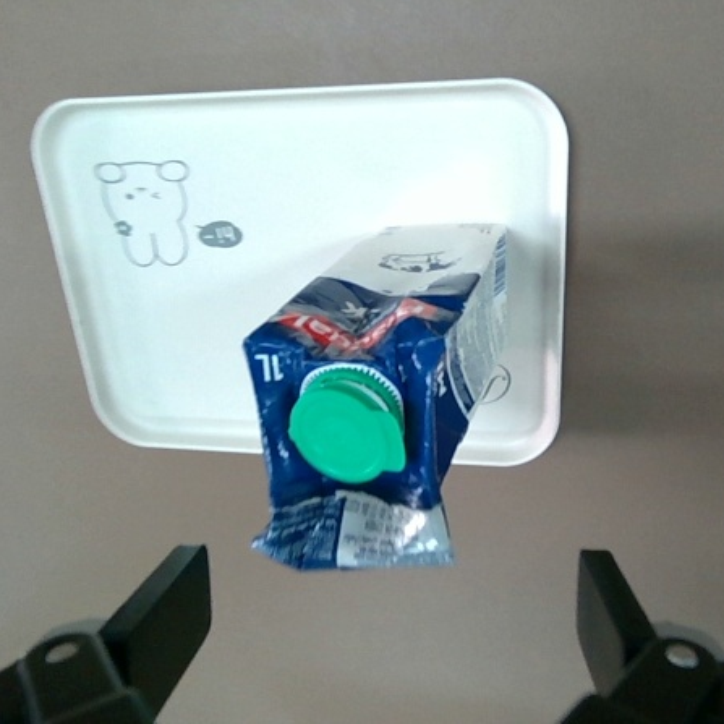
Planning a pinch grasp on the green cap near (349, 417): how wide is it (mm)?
approximately 32 millimeters
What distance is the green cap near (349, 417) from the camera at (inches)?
approximately 6.7 inches
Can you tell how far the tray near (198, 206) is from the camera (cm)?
approximately 36.3 centimeters
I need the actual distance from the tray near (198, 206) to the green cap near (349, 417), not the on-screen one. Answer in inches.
approximately 9.7 inches
